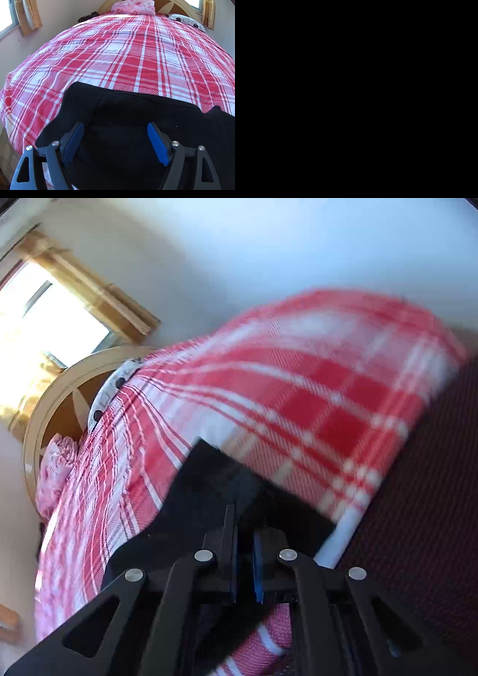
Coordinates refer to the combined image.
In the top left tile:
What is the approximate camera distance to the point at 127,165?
0.088 m

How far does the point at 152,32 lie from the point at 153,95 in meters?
0.362

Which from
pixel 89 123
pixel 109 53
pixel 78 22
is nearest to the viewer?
pixel 89 123

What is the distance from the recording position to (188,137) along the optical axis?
0.097 m

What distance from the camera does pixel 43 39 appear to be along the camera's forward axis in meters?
0.945

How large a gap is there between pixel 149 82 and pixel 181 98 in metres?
0.063

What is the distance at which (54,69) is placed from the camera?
8.15 inches

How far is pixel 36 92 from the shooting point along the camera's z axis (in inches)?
6.73

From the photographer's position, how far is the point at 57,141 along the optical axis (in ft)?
0.217

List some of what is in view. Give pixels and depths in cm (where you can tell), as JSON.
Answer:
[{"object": "black pants", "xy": [134, 116], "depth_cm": 11.8}, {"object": "pink floral pillow", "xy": [134, 6]}, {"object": "rounded cream headboard", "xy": [182, 3]}]

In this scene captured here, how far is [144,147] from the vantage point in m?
0.099

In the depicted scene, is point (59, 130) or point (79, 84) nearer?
point (59, 130)

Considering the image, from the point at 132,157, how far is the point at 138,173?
2.2cm

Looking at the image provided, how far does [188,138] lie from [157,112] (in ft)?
0.189

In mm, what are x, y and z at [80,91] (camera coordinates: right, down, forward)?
(-50, -4, 128)

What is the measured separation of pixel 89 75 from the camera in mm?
184

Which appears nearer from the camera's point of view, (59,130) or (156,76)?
(59,130)

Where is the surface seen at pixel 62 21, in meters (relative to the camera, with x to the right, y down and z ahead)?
(-0.885, -1.227, 1.141)
